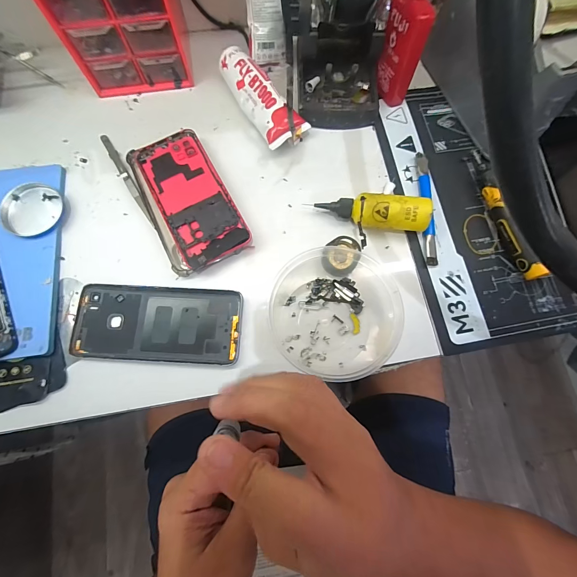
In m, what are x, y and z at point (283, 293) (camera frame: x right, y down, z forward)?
(-0.005, 0.005, 0.332)

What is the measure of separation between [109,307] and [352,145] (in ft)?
1.114

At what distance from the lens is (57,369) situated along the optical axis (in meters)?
0.302

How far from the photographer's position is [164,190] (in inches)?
13.76

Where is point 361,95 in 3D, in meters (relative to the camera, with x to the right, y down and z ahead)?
(0.094, -0.247, 0.396)

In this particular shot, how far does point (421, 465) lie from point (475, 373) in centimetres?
72.0

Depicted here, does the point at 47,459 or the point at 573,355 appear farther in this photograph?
the point at 573,355

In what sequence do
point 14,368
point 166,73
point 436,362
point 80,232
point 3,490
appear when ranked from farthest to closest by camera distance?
1. point 3,490
2. point 436,362
3. point 166,73
4. point 80,232
5. point 14,368

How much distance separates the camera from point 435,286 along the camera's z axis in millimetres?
339

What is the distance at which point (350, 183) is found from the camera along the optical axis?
37.5cm

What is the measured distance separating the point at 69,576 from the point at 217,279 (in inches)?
45.20

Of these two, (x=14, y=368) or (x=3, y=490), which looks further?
(x=3, y=490)

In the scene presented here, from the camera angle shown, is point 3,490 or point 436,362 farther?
point 3,490

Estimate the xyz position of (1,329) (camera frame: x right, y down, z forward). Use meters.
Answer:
(-0.275, 0.040, 0.296)

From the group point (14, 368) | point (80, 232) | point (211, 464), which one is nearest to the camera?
point (211, 464)

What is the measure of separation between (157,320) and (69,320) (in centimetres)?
8.7

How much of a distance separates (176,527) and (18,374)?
0.226 metres

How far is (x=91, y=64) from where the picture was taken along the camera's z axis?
1.207 feet

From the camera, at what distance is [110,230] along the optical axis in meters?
0.343

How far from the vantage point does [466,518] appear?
213 millimetres

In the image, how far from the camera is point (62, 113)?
15.22 inches

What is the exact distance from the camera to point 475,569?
0.198 m

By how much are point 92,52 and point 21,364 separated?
0.356 metres
